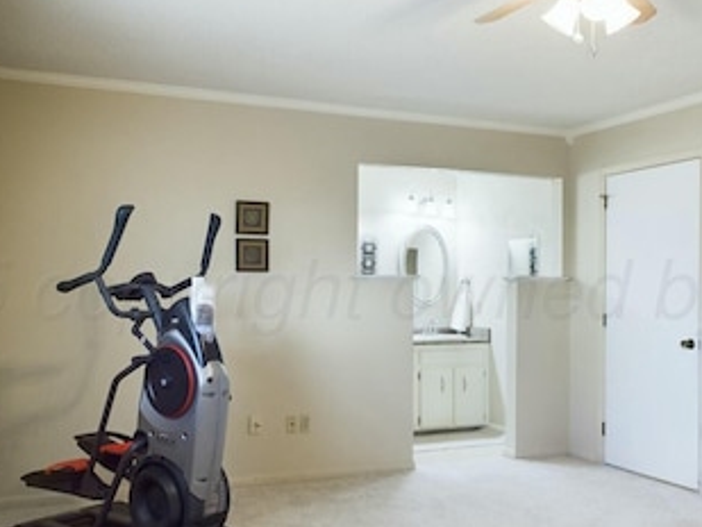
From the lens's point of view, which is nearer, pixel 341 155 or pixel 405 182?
pixel 341 155

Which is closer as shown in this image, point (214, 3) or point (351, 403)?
point (214, 3)

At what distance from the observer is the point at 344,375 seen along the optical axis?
492cm

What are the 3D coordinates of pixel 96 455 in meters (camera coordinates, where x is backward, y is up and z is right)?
(-3.63, -0.96, -1.26)

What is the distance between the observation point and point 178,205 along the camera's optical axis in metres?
4.53

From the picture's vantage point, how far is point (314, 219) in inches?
191

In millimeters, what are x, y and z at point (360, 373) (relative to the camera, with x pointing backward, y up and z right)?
(-4968, -750, 63)

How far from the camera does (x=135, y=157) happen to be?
4.46 m

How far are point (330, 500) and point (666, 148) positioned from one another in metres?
3.09

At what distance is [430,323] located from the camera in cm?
722

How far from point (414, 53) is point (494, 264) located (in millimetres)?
3153

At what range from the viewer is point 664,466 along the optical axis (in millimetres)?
4759

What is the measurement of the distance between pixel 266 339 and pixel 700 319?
2697 mm

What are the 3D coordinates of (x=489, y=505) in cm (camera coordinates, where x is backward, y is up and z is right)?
(-424, -141, 81)

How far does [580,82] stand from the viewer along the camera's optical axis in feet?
14.4

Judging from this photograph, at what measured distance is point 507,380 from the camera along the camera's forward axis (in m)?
5.56

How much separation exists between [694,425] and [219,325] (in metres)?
3.02

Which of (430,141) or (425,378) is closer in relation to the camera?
(430,141)

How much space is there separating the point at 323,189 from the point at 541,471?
2427 mm

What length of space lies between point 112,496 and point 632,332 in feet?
11.5

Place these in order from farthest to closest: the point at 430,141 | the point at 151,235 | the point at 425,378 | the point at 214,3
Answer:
the point at 425,378 → the point at 430,141 → the point at 151,235 → the point at 214,3

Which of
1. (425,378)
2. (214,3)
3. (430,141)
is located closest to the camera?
(214,3)

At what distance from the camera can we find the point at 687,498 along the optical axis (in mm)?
4399
